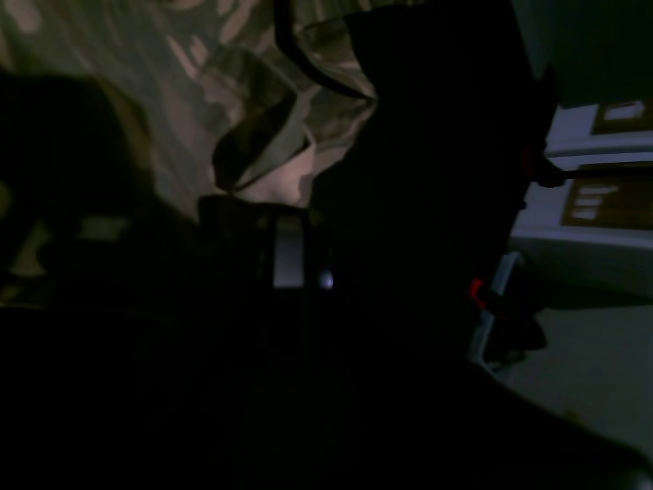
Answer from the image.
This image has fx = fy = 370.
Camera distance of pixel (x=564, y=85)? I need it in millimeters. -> 693 millimeters
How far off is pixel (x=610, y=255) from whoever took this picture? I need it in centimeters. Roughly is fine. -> 154 centimeters
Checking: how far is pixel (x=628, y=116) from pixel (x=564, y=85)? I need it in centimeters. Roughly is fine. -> 130 centimeters
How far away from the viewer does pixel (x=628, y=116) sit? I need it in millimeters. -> 1650 millimeters
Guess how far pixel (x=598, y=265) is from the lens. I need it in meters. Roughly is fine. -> 1.62 meters
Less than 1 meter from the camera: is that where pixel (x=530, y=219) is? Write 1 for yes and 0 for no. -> 0
